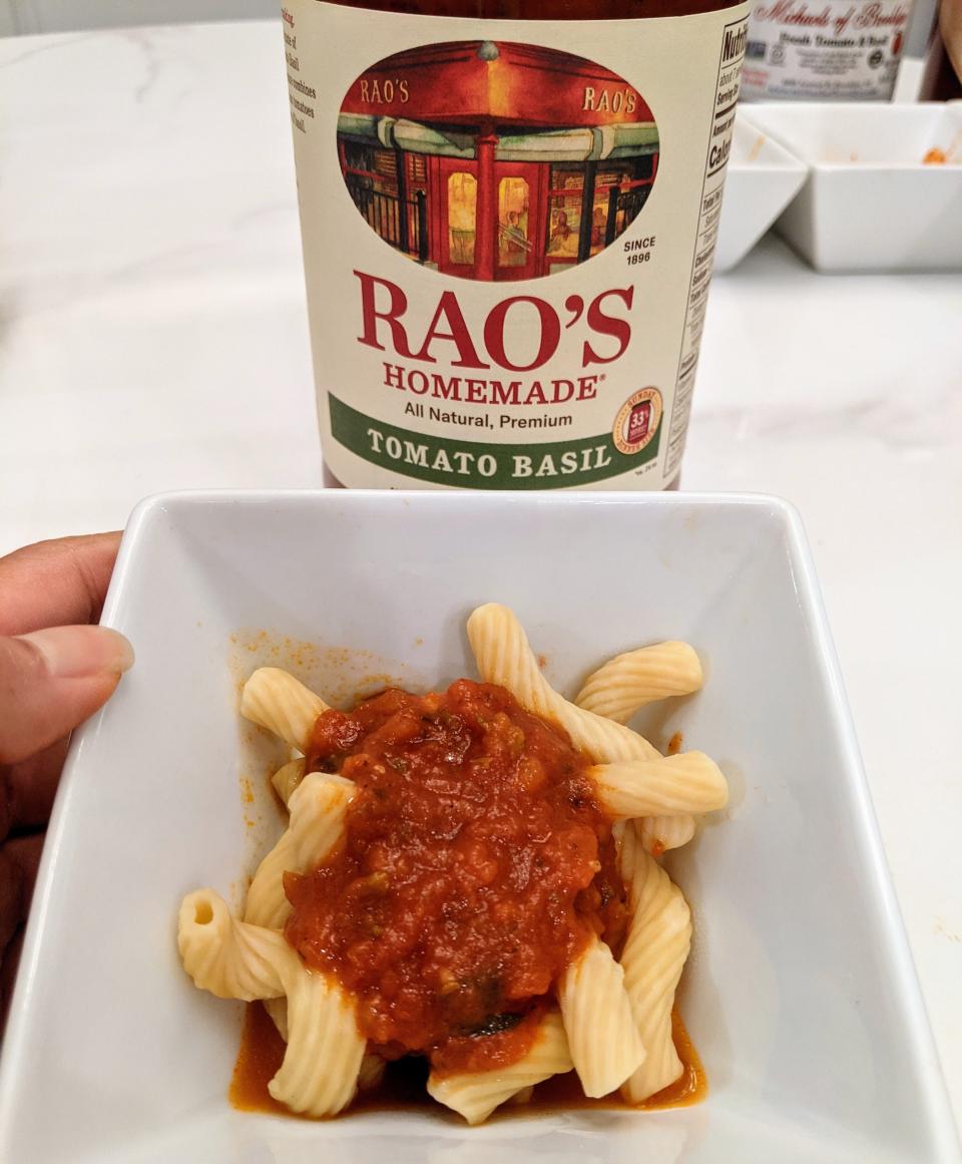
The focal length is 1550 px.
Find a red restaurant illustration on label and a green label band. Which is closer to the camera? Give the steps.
Red restaurant illustration on label: at (496, 157), depth ≈ 30.8 cm
Green label band: at (482, 456), depth ≈ 34.7 cm
Comparison: 30.8 < 34.7
Closer: red restaurant illustration on label
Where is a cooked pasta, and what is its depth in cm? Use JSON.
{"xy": [467, 883], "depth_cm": 28.9}
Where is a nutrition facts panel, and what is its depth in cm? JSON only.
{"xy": [706, 236], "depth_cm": 34.0}
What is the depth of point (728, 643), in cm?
31.3
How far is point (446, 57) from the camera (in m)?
0.30
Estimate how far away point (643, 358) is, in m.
0.34
